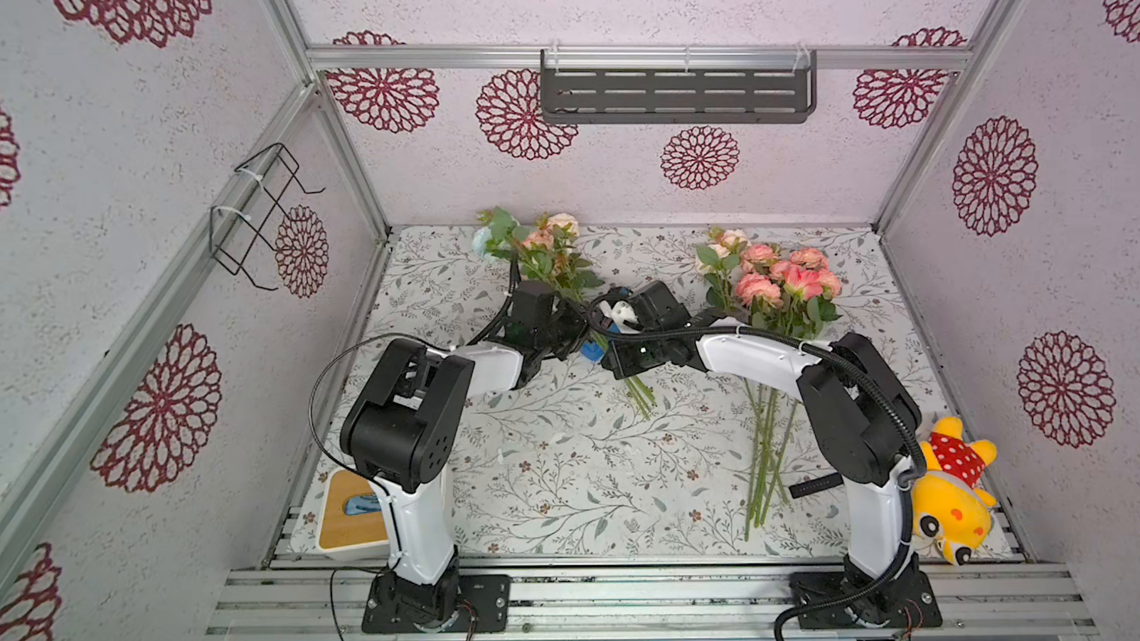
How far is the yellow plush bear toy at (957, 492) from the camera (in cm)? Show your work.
Actual span ≈ 21.5 cm
Opposite edges: (957, 420), (957, 565)
Span in the image = 565 − 420 = 145 px
Focal length ≈ 530 px
Depth = focal length × actual span ÷ span in the image = 530 × 21.5 ÷ 145 = 78.6 cm
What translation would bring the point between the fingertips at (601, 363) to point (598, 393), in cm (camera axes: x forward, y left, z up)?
2.9, 0.6, -6.0
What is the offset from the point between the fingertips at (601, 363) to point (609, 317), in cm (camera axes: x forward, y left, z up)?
-5.4, -1.4, 8.5
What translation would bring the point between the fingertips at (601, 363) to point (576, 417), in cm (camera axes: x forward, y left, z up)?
-0.3, 4.4, -9.7
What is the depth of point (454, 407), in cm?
53.3
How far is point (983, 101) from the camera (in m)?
0.961
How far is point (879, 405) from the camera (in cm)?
54.7
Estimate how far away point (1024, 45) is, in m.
0.869
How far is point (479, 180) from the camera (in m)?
1.174
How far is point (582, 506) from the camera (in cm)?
84.6
